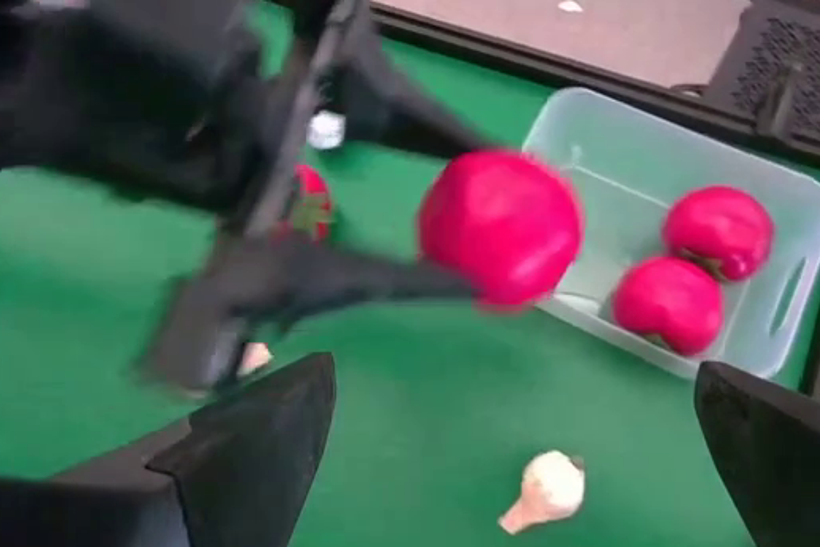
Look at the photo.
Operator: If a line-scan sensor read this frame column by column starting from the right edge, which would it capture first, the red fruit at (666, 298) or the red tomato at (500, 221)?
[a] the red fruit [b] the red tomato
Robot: a
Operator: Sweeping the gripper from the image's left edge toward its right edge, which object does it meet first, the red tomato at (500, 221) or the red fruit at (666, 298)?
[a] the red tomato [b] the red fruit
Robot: a
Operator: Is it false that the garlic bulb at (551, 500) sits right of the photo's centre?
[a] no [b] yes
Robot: a
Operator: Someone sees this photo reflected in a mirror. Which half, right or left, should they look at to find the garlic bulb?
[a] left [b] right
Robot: a
